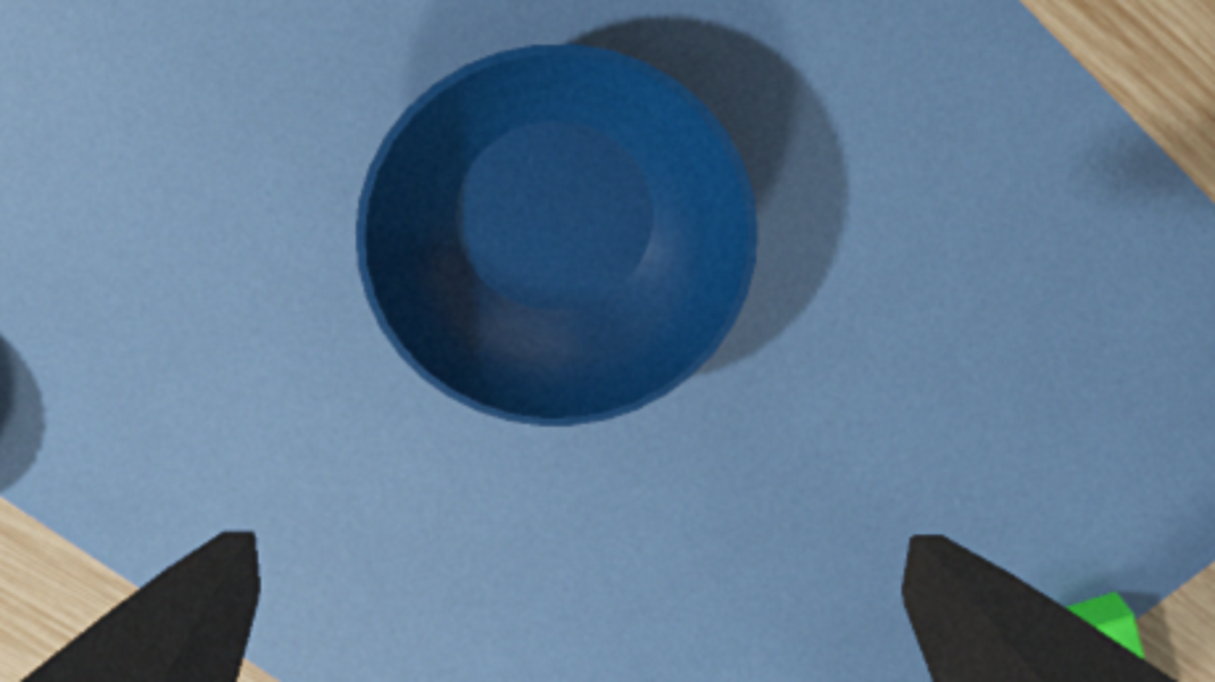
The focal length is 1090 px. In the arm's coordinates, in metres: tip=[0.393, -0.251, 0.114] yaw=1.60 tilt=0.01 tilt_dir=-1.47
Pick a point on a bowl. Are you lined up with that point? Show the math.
Bowl: pixel (557, 235)
Going straight down, the gripper lands at: (560, 204)
Gap right in the image: about -0.001 m
Gap up in the image: about -0.011 m
Image right, in the arm's axes = (cos(yaw), sin(yaw)) = (cos(1.60), sin(1.60)) = (-0.029, 1.000)
Image up, in the arm's axes = (-sin(yaw), cos(yaw)) = (-1.000, -0.029)
Move = gap right * image right + gap up * image up = -0.001 * (-0.029, 1.000) + (-0.011) * (-1.000, -0.029) = (0.011, -0.001) m
New position = tip + move = (0.393, -0.251) + (0.011, -0.001) = (0.404, -0.252) m
Distance to move = sqrt(0.011^2 + (-0.001)^2) = 0.011 m
Lined up (within 0.02 m)? 0.011 < 0.02, so yes
